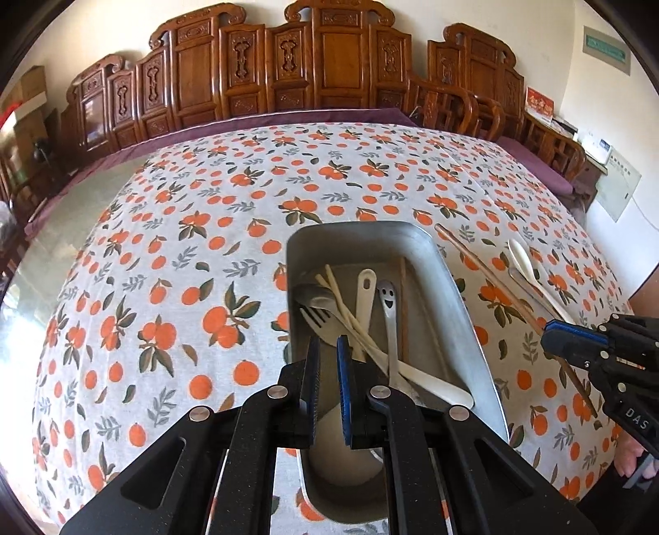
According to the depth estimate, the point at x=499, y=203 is 34.4 cm from the camera.
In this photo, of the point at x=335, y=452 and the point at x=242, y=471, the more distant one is the point at x=335, y=452.
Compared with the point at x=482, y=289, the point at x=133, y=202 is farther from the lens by 9.7 cm.
